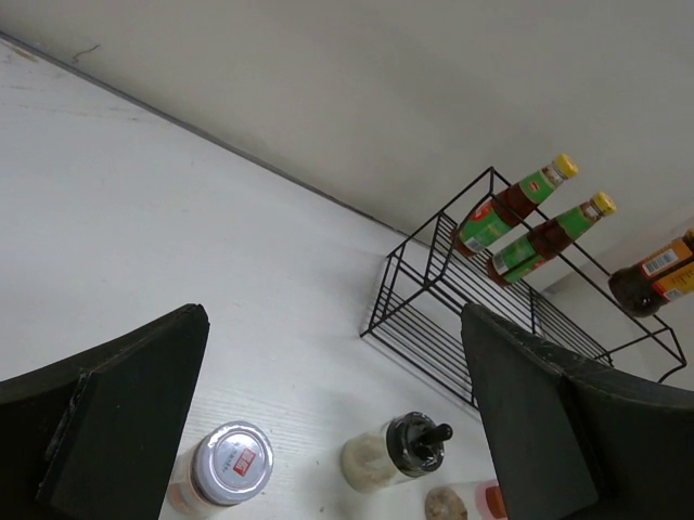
Q1. Tell me the distance between the camera and the grinder at (401, 446).
A1. 424 mm

Q2. Check whether the white-lidded jar at (231, 463) sits less than 590 mm away from the jaw tips.
A2. Yes

Q3. What lateral offset do the fingertips have to make up to be aligned with the grinder at (401, 446)?
A3. 58 mm right

